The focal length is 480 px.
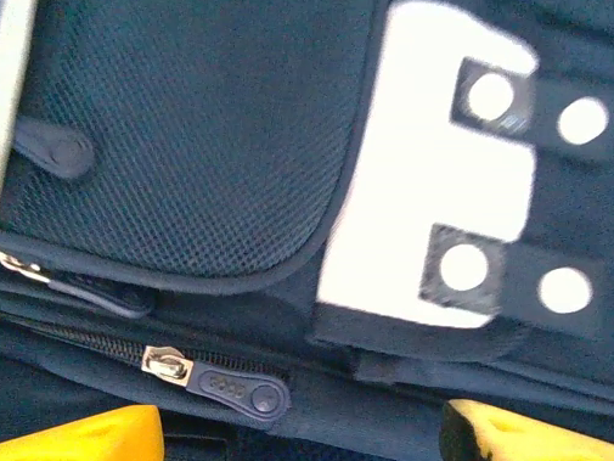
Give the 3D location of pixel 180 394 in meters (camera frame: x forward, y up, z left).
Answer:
(0.137, -0.048, 0.037)

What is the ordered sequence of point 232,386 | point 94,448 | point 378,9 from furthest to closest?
point 378,9 > point 232,386 > point 94,448

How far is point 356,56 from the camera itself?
0.15 meters

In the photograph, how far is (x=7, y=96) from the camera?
0.404 ft

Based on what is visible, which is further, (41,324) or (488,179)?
(488,179)

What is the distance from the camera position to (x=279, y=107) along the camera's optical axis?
0.475ft

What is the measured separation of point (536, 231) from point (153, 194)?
4.78 inches

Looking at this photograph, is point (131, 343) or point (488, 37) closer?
point (131, 343)

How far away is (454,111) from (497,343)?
7.5cm

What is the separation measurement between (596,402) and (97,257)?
158 mm

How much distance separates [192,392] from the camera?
134 mm

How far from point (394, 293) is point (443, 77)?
0.07 metres

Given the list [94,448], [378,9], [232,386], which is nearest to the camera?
[94,448]

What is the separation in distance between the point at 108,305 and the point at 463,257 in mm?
109

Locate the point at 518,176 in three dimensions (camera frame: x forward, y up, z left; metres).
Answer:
(0.160, 0.018, -0.070)

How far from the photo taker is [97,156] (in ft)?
0.43

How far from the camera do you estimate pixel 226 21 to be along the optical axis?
14.6cm

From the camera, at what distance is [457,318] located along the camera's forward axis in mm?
148

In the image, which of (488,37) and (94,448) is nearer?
(94,448)

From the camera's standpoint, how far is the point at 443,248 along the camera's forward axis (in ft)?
0.50

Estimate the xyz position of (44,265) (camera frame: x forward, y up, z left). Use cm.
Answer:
(12.6, -1.0, 7.1)

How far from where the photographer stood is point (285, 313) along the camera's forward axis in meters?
0.15

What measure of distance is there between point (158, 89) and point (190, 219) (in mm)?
39
